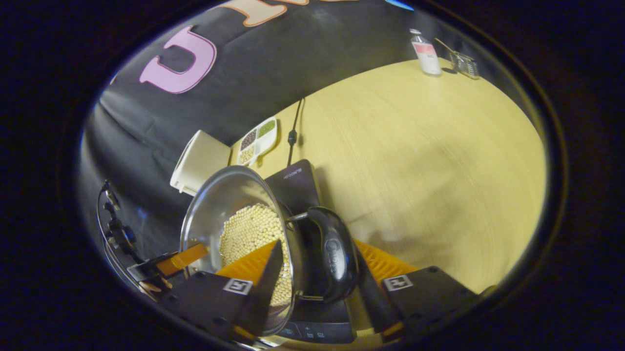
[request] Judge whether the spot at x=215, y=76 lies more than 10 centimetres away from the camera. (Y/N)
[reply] Y
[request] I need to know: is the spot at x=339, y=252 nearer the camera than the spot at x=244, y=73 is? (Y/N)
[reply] Y
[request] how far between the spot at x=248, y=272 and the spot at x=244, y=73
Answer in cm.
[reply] approx 50.1 centimetres
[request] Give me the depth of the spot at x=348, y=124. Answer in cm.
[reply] Close to 31.4 centimetres.
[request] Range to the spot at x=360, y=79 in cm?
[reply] About 36.6 centimetres from the camera.
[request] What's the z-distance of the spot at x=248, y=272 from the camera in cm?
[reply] Maybe 8.1 centimetres.
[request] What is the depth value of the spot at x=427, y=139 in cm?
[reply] Its depth is about 20.8 centimetres.
